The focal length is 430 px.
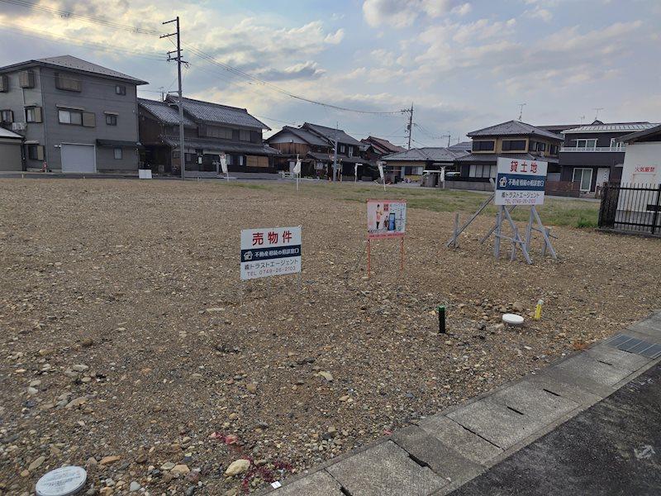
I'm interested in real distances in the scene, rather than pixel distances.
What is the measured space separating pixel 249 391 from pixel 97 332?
2.06m

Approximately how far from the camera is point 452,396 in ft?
12.9

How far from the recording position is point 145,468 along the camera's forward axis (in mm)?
2830

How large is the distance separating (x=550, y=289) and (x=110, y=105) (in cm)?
4080

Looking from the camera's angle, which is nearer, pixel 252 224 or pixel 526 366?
pixel 526 366

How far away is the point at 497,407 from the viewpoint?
148 inches

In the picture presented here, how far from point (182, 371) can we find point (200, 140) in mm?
43838

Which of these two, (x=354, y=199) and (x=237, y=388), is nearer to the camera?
(x=237, y=388)

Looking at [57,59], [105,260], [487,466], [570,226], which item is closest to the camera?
[487,466]

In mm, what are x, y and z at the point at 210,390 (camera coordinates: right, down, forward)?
(-1059, 1255, 3779)

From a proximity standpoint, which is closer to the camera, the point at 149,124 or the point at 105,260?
the point at 105,260

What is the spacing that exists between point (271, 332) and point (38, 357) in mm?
2296

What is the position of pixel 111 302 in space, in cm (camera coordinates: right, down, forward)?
(-284, 71, 556)

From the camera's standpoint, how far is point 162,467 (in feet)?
9.32

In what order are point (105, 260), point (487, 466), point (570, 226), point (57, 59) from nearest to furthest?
point (487, 466) → point (105, 260) → point (570, 226) → point (57, 59)

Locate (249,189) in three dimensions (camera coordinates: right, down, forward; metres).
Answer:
(-4.79, -3.46, 25.50)

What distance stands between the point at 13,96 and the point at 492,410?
145ft

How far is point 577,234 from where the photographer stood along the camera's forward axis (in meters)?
14.1

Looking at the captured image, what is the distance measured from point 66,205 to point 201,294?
31.5 feet

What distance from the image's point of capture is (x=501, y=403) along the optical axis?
12.6 feet

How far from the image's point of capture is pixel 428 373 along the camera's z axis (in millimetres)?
4352

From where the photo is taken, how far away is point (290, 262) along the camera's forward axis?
603 centimetres

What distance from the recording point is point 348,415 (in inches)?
140
